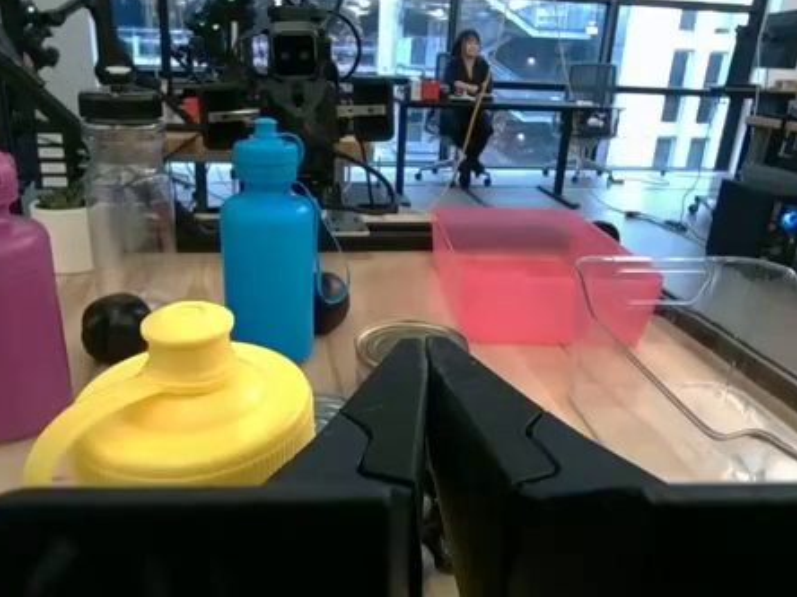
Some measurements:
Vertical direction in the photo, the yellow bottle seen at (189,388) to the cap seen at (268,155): up.
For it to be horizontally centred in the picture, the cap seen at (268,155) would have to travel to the right.
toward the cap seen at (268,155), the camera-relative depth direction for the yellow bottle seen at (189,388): farther
